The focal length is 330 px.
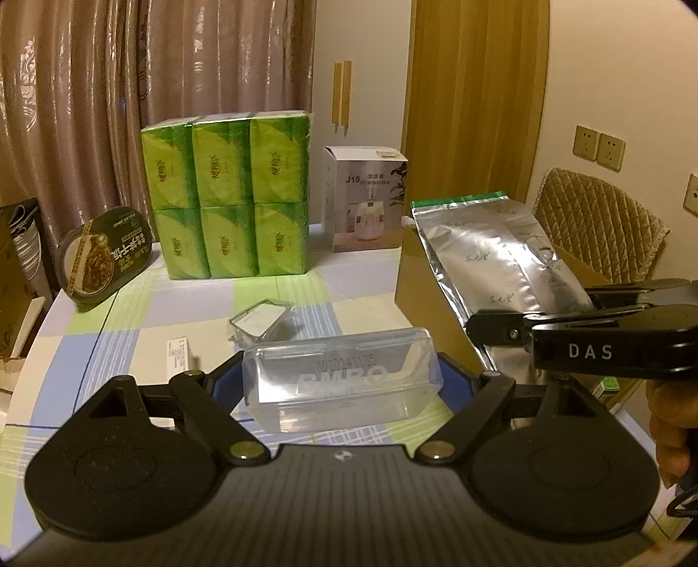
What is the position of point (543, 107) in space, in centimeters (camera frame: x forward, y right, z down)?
(76.7, 62.0, -52.9)

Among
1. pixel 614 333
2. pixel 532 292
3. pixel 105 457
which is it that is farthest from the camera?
pixel 532 292

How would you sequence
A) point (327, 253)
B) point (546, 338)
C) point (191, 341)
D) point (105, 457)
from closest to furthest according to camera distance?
1. point (105, 457)
2. point (546, 338)
3. point (191, 341)
4. point (327, 253)

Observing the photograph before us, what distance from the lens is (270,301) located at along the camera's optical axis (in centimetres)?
43.2

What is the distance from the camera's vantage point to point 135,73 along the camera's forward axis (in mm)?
922

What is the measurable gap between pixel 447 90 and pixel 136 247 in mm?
748

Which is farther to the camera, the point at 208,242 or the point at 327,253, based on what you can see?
the point at 327,253

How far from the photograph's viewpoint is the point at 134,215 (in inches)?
19.41

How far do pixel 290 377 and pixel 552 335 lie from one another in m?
0.114

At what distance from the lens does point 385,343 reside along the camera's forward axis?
13.3cm

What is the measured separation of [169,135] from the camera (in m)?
0.379

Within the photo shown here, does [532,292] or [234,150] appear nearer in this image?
[532,292]

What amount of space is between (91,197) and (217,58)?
0.819m

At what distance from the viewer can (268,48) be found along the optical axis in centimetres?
109.2

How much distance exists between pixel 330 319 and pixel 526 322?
33.0 centimetres

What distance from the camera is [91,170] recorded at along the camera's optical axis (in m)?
1.046

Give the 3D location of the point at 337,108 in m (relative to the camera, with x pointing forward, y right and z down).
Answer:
(0.979, -0.022, -0.562)

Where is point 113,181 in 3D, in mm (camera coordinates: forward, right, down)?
(1126, -1015, -423)

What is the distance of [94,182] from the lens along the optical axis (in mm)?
1075

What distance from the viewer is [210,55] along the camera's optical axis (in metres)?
1.040

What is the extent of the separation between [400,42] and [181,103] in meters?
1.006

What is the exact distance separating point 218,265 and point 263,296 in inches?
3.87

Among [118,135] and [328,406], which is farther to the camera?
[118,135]
